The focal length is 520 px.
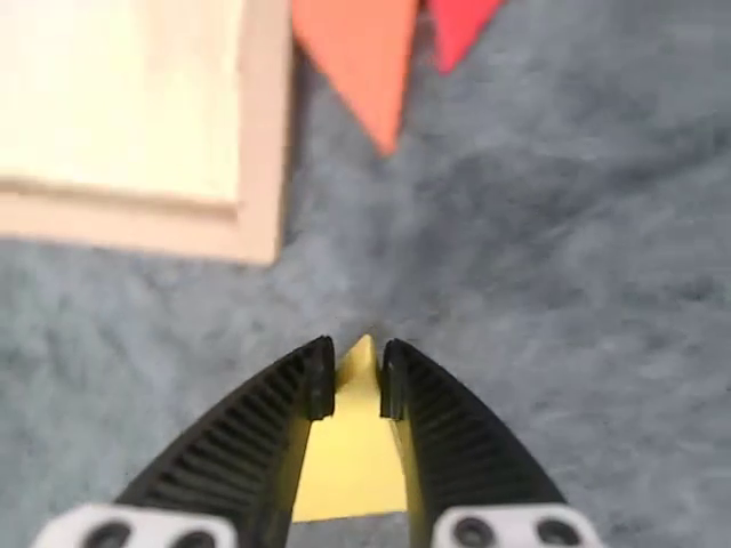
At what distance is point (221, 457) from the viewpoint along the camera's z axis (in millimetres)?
88

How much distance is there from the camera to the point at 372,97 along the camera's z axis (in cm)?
11.7

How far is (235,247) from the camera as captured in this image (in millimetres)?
130

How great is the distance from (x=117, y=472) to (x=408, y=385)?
4.44 inches

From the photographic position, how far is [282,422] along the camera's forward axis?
3.87 inches

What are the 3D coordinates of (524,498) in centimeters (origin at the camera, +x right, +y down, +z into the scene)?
(2.5, 3.5, 8.0)

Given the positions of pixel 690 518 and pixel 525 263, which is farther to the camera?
pixel 690 518

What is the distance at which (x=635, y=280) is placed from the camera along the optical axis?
140mm

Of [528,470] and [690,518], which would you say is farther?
[690,518]

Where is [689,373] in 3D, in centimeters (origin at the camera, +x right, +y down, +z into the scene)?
(9.5, 3.1, 15.0)

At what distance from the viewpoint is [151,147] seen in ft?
0.421

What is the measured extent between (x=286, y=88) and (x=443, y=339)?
0.080 metres

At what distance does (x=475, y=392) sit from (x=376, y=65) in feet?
0.313

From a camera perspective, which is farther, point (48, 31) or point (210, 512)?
point (48, 31)

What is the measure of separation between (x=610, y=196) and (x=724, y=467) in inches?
3.91

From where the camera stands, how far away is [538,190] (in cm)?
13.3

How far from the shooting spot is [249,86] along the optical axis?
4.60 inches
